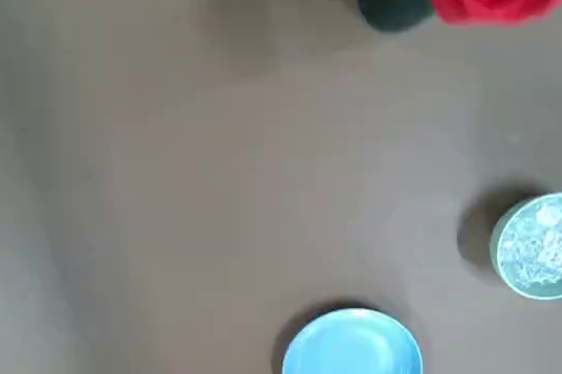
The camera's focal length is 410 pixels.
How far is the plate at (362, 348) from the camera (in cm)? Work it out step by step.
Physical size ≈ 19.4 cm
Edges: (282, 369), (422, 367)
Size in the image = √((422 − 282)² + (369 − 367)²) = 140 px
Distance = focal length × physical size / size in the image = 410 × 19.4 / 140 = 56.8 cm
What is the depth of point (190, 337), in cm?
59.6
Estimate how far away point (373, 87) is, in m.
0.510
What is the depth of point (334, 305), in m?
0.574
